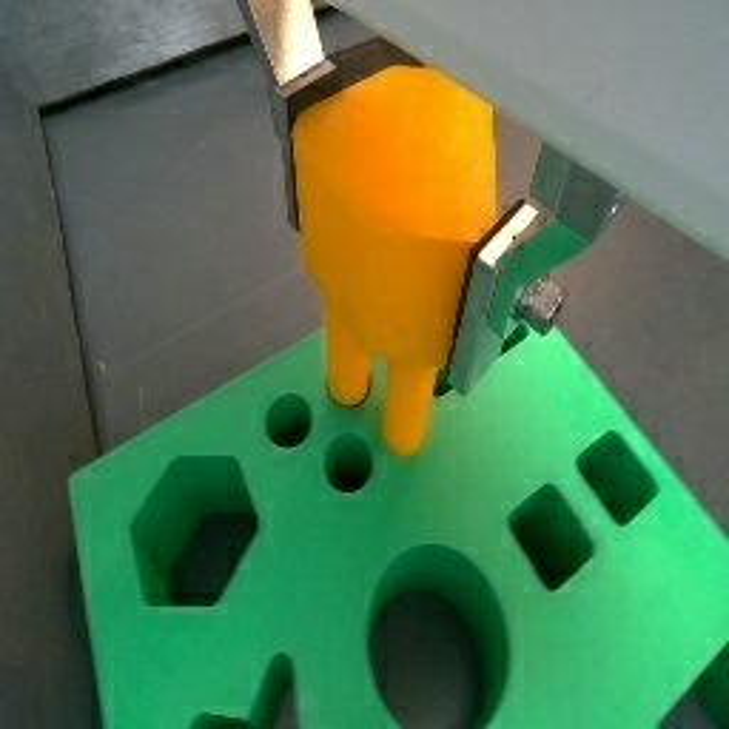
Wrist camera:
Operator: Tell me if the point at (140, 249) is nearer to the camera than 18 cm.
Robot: No
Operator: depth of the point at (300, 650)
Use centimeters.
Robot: 16.2 cm
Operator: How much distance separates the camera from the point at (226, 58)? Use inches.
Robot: 17.7 in
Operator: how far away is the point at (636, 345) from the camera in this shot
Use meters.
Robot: 0.285 m
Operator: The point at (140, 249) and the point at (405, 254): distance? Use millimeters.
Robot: 276 mm
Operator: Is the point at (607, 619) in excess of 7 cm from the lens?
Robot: Yes
